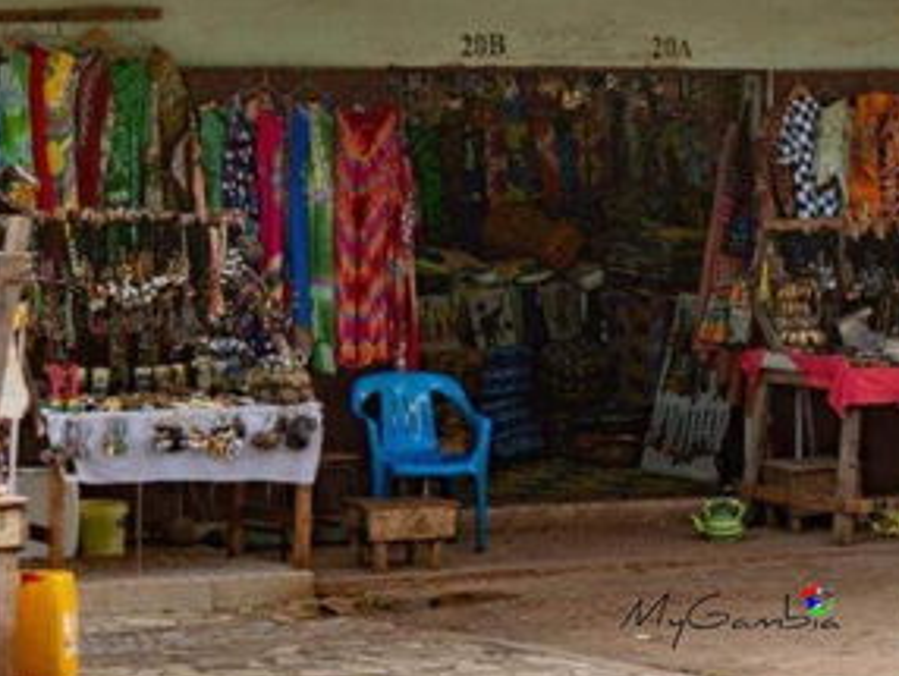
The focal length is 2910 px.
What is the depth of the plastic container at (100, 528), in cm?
1282.0
